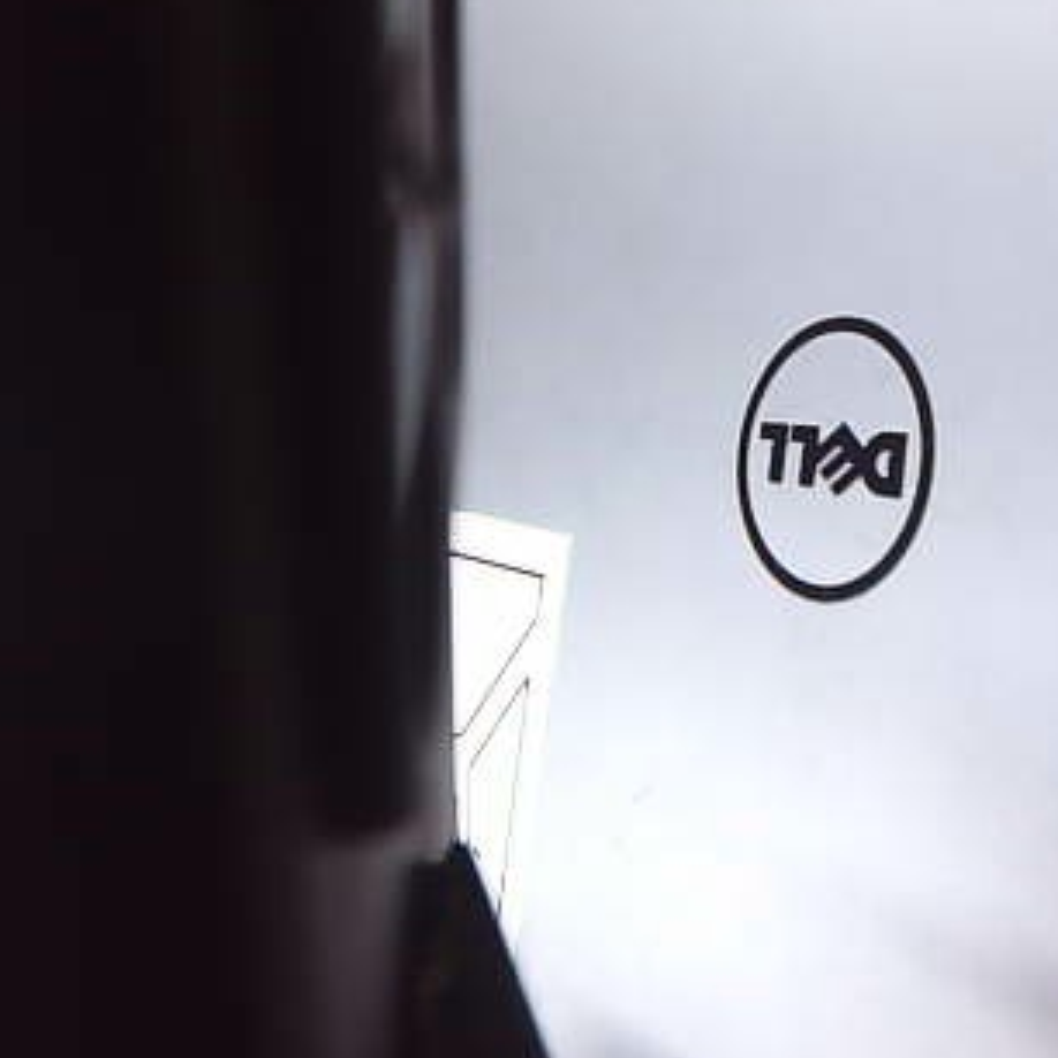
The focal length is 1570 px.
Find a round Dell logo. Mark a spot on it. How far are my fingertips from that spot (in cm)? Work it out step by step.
Where the fingertips would meet: at (367, 918), depth ≈ 9.6 cm
Round Dell logo: at (834, 430), depth ≈ 22.1 cm
Ahead = object depth - fingertip depth = 22.1 - 9.6 = 12.5 cm
Right of the fingertips ≈ 5.4 cm
Down from the fingertips ≈ -2.0 cm
Distance = √(ahead² + right² + down²) = √(12.5² + 5.4² + (-2.0)²) = 13.8 cm
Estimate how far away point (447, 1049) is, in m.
0.08
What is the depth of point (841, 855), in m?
0.21
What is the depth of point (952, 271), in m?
0.21
